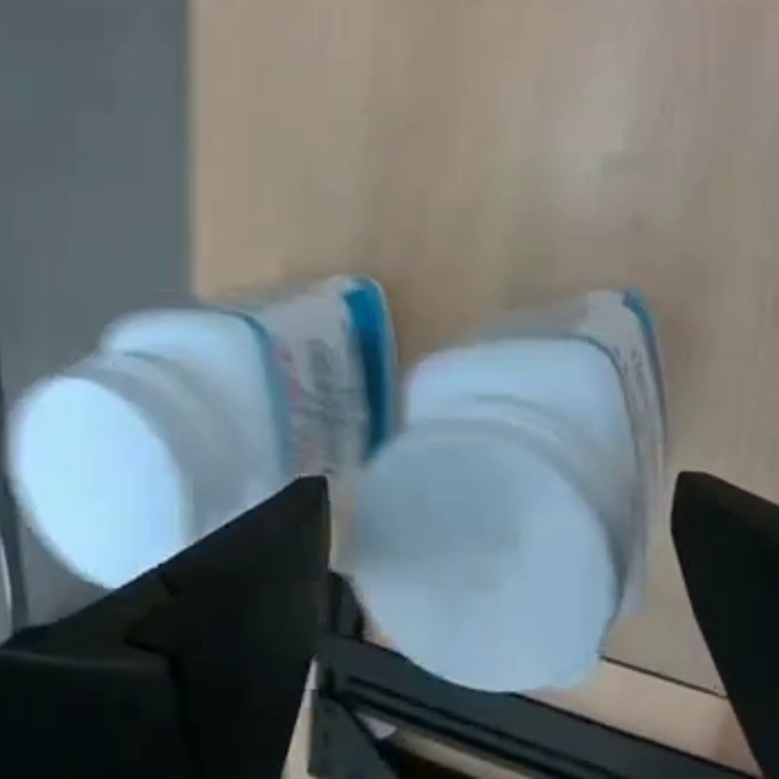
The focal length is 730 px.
If this photo were rotated a quarter turn clockwise, would the white bottle at (225, 400) end up above or below the white cap at (450, 553)?
Above.
If a robot mixed up left and right and fetched what it thought was the left one of the white bottle at (225, 400) and the white cap at (450, 553) in this image, which would it bring, the white cap at (450, 553) or the white bottle at (225, 400)?
The white cap.
If the robot collected items in top-down order as shown in the photo, which of the white cap at (450, 553) or the white bottle at (225, 400) would be collected earlier?
The white bottle.
